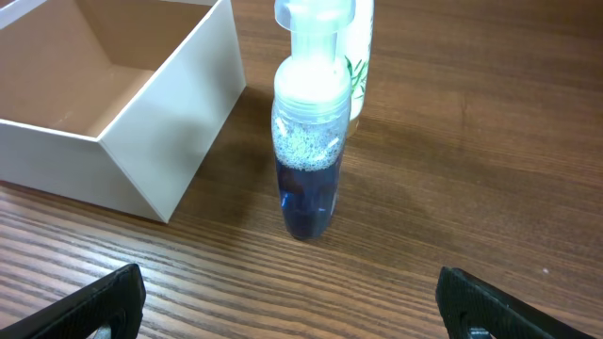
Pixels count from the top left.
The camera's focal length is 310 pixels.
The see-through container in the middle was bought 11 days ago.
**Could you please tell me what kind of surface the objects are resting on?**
They are resting on a brown surface with a wood grain.

**Need the farther of the surface at (256, 154) and the point near (360, 56) from the camera. Answer in a sentence.**
The surface at (256, 154) sits farther back.

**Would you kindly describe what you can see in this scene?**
A clear container partly filled with blue liquid stands on a brown wood-grain surface, with a white item bearing green markings partly hidden behind it. An open white box is on the left. Two dark gripper tips show at the bottom edge of the photo.

**Please verify whether the lens is less than 30 cm from the surface at (152, 110).**
Yes

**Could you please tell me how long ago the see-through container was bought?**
11 days ago

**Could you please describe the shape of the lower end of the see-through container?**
It narrows toward a rounded bottom.

